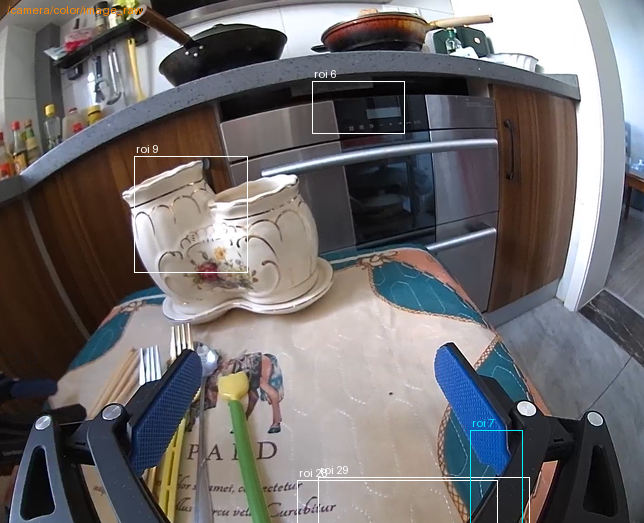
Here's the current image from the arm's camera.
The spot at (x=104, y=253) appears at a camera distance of 46.7 centimetres.
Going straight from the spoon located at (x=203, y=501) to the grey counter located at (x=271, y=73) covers 52.7 centimetres.
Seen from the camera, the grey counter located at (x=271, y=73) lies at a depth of 39.3 centimetres.
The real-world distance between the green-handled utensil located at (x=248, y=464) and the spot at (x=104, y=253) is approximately 54.1 centimetres.
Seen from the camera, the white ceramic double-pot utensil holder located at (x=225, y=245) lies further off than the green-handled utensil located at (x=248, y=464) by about 9.5 centimetres.
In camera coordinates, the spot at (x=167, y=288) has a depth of 24.4 centimetres.
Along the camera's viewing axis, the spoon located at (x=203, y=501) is 11.3 centimetres out.
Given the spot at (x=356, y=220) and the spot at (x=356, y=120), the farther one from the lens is the spot at (x=356, y=220).
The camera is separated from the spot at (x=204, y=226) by 23.0 centimetres.
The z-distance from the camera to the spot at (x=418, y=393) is 16.4 centimetres.
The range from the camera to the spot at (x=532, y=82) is 47.9 centimetres.
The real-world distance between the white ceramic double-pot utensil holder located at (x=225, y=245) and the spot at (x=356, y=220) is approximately 37.6 centimetres.
